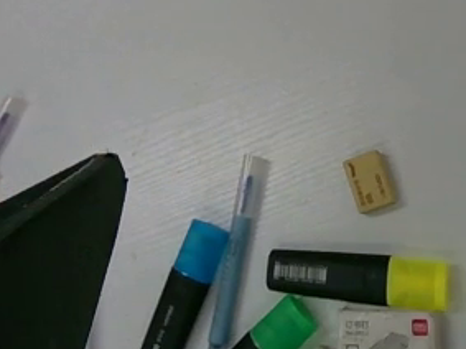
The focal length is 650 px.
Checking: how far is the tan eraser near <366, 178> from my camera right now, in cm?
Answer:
37.7 cm
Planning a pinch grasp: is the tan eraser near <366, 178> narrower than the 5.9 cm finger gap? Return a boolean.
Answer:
true
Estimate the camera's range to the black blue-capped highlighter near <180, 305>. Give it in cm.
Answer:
38.5 cm
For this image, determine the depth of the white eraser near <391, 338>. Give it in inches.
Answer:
13.6 in
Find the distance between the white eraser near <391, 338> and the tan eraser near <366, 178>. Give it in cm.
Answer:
8.7 cm
